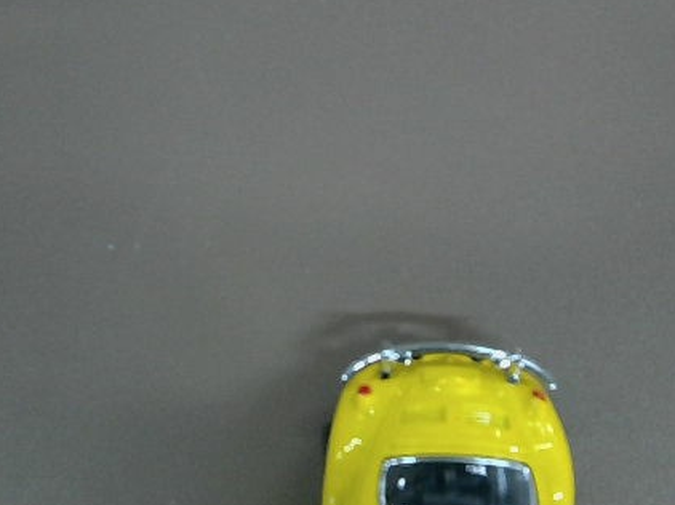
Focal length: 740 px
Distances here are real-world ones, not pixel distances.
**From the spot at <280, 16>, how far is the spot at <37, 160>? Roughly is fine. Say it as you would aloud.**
Six centimetres.

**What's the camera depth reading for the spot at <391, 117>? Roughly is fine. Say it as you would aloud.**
Sixteen centimetres.

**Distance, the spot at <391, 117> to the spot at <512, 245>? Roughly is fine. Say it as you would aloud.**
Four centimetres.

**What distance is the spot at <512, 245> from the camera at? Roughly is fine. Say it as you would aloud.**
Sixteen centimetres.

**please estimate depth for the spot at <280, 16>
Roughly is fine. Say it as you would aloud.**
Sixteen centimetres.

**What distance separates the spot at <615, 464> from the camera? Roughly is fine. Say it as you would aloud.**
Fifteen centimetres.

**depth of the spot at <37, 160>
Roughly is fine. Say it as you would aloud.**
Sixteen centimetres.

